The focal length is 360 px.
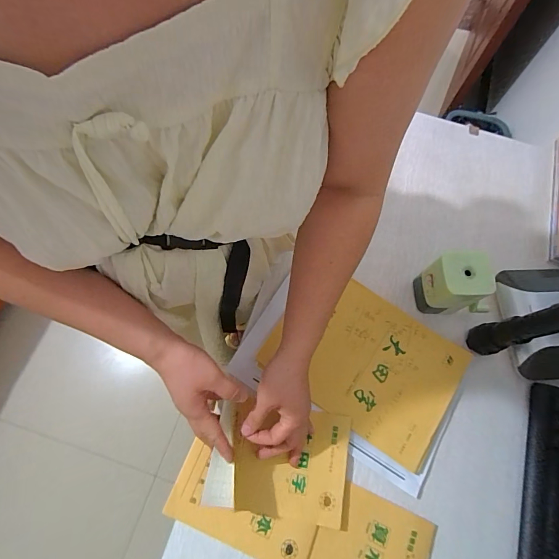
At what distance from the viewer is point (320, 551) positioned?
430 mm

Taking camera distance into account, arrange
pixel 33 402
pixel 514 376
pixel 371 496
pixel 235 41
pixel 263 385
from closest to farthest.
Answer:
1. pixel 235 41
2. pixel 263 385
3. pixel 371 496
4. pixel 514 376
5. pixel 33 402

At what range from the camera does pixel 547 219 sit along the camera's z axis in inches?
23.64

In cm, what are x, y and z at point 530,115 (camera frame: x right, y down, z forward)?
(82.1, -53.6, 116.2)

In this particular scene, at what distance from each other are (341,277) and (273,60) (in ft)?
0.775

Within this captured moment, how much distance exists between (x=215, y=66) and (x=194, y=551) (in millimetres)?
509

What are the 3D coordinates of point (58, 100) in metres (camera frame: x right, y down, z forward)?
(-0.114, -0.093, 0.184)

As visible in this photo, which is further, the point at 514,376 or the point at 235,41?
the point at 514,376

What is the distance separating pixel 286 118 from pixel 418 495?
48.0 centimetres

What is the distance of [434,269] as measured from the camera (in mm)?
489

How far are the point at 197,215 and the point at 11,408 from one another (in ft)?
4.212

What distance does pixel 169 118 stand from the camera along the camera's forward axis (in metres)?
0.206

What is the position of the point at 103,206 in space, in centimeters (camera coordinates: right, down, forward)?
(-11.7, -4.9, 23.6)

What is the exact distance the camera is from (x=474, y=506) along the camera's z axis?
46.1 cm

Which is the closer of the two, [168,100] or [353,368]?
[168,100]

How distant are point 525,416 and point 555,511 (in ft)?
0.366

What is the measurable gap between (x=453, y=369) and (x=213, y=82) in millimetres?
479

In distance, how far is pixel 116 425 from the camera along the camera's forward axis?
46.48 inches

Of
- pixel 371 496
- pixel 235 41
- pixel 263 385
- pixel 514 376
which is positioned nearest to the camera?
pixel 235 41

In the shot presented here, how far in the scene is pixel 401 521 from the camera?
447 millimetres

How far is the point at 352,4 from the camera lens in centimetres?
16.5

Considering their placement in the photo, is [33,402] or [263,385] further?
[33,402]

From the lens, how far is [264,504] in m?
0.446
